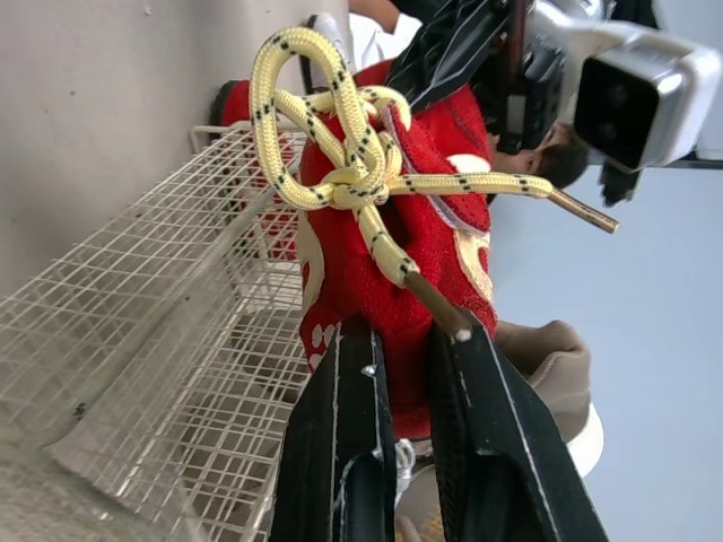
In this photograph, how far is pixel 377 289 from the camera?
81 mm

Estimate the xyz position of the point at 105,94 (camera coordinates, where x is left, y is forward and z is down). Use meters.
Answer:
(0.148, 0.258, -0.108)

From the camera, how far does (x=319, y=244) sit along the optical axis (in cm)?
9.8

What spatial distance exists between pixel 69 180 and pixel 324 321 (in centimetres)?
21.6

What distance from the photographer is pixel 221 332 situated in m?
0.367

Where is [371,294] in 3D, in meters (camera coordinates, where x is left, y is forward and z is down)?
(-0.002, 0.081, 0.003)

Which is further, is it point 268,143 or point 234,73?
point 234,73

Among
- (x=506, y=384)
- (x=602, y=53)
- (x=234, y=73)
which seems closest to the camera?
(x=506, y=384)

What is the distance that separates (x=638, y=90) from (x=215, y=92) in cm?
30.2

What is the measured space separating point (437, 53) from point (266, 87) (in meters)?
0.083

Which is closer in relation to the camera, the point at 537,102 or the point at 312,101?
the point at 312,101

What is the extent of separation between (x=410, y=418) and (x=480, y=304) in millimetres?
29

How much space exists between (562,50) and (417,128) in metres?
0.125

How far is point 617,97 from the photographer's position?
17.3 centimetres

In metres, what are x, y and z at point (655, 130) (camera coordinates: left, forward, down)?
(-0.113, 0.166, -0.056)

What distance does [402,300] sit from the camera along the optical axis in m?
0.080

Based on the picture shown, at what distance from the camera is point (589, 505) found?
5.5 centimetres

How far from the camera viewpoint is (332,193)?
8.8 cm

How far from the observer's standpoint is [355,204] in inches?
3.40

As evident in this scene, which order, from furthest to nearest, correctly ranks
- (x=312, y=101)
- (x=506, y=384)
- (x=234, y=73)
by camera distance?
(x=234, y=73) > (x=312, y=101) > (x=506, y=384)

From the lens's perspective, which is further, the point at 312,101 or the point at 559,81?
the point at 559,81

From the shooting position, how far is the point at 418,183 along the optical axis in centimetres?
8.9
